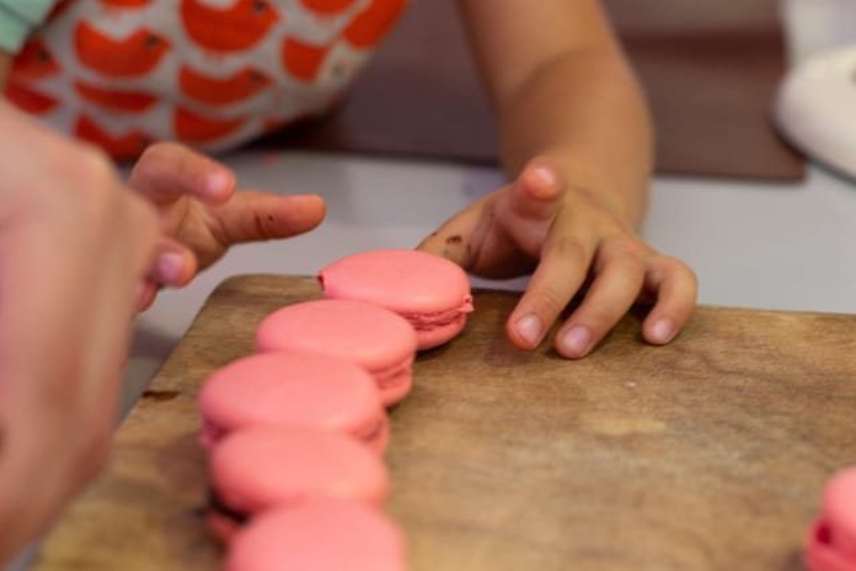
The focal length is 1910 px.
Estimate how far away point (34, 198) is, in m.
0.41
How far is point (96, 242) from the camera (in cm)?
41.0
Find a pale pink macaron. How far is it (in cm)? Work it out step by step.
Location: (293, 397)
Endpoints: (199, 393), (380, 401)
Span in pixels = √((380 − 199)² + (401 − 393)²) = 181 px
Real span ≈ 4.4 cm
Depth = focal length × real span ÷ span in pixels = 1910 × 4.4 ÷ 181 = 46.4 cm
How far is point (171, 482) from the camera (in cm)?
46.5
